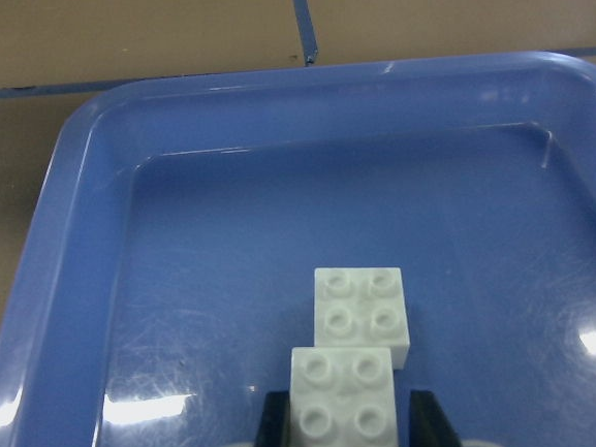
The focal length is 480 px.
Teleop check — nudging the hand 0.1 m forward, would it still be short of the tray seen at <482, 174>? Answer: No
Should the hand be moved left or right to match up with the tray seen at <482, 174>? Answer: Right
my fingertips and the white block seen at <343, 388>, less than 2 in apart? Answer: Yes
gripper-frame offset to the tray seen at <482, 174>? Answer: Right: 0.071 m / up: 0.087 m / forward: 0.083 m
